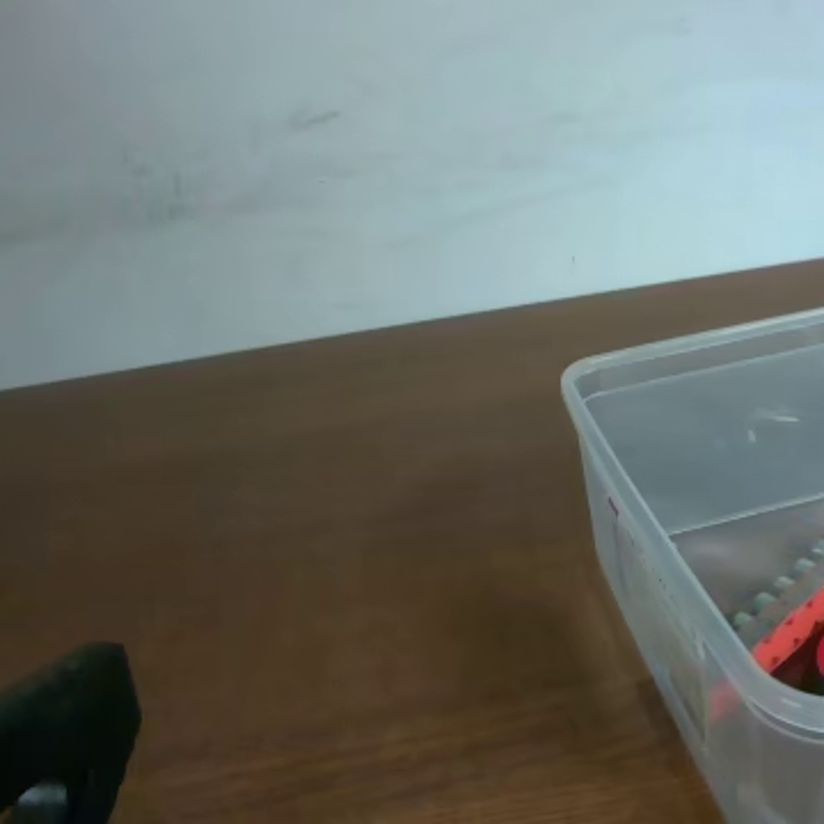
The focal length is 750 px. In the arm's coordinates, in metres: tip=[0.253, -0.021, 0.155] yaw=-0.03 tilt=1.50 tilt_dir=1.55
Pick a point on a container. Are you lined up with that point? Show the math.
Container: at (777, 426)
Where the gripper would land if it went straight down: below the image
Error right in the image ≈ 0.120 m
Error up in the image ≈ 0.232 m
Image right, in the arm's axes = (cos(yaw), sin(yaw)) = (cos(-0.03), sin(-0.03)) = (1.000, -0.030)
Image up, in the arm's axes = (-sin(yaw), cos(yaw)) = (0.030, 1.000)
Move = error right * image right + error up * image up = 0.120 * (1.000, -0.030) + 0.232 * (0.030, 1.000) = (0.127, 0.228) m
New position = tip + move = (0.253, -0.021) + (0.127, 0.228) = (0.380, 0.207) m
Length of the move = sqrt(0.127^2 + 0.228^2) = 0.261 m
Lined up (within 0.02 m)? 0.261 >= 0.02, so no
